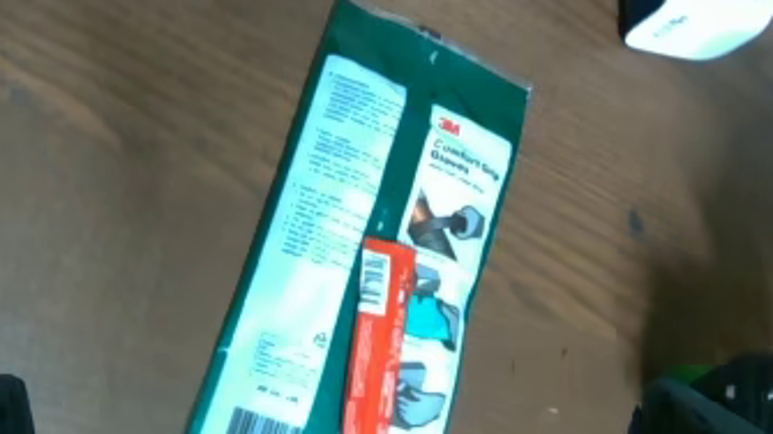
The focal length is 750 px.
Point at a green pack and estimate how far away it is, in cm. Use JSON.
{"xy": [404, 130], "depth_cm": 43.2}
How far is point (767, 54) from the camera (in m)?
0.573
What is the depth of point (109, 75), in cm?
38.9
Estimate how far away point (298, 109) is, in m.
0.423
